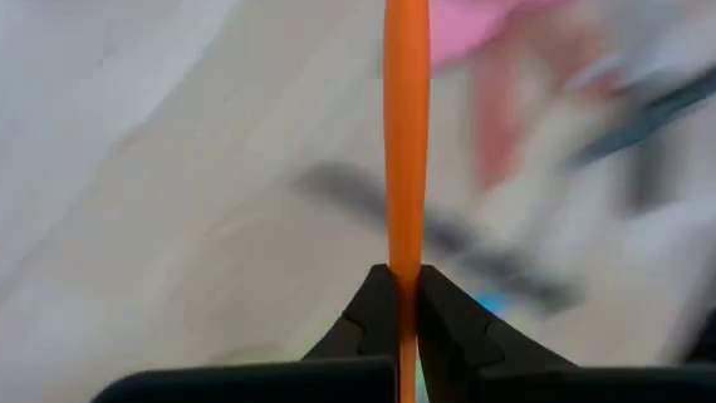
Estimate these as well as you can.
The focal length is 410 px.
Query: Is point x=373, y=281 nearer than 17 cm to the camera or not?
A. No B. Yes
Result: B
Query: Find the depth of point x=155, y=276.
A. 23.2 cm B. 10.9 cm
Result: A
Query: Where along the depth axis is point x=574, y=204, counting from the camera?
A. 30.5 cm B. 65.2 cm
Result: A
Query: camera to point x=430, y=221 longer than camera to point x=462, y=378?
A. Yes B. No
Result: A
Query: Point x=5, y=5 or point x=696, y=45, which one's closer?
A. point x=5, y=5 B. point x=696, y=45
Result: A
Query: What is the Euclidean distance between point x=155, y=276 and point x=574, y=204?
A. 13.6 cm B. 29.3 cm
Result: B
